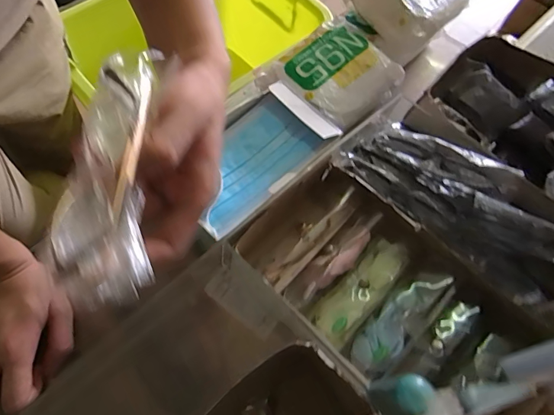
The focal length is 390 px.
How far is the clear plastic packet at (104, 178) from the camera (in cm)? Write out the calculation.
Edge pixels: (110, 55), (99, 308)
Actual size ≈ 13.7 cm
Size in pixels = √((110 − 99)² + (308 − 55)²) = 253 px
Distance = focal length × actual size / size in pixels = 390 × 13.7 / 253 = 21.1 cm
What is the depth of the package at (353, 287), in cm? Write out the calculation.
Edge pixels: (399, 243), (323, 335)
Actual size ≈ 12.1 cm
Size in pixels = √((399 − 323)² + (335 − 243)²) = 119 px
Distance = focal length × actual size / size in pixels = 390 × 12.1 / 119 = 39.7 cm
